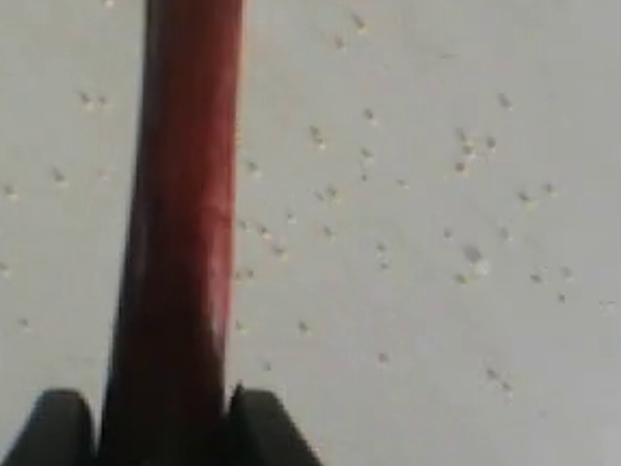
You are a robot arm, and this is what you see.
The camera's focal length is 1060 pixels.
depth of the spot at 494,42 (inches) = 8.8
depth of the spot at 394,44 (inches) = 8.7
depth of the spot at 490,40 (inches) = 8.8
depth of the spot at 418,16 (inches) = 8.6
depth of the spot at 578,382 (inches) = 10.4
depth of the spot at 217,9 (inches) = 3.9
